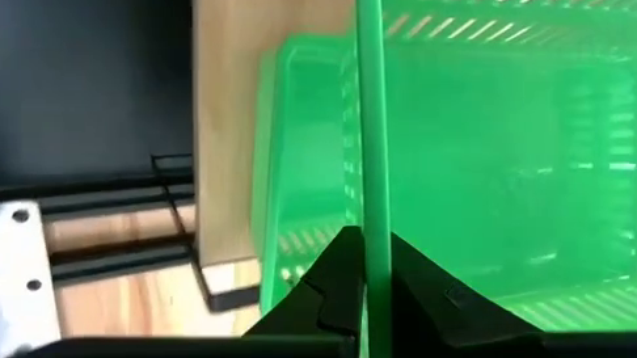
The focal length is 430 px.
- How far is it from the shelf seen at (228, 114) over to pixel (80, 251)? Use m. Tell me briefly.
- My estimate is 0.204 m.
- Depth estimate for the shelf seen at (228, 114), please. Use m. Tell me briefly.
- Estimated at 0.193 m.
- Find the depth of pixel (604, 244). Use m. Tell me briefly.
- Its depth is about 0.220 m.
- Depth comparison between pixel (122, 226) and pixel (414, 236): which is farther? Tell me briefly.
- Pixel (122, 226) is farther.
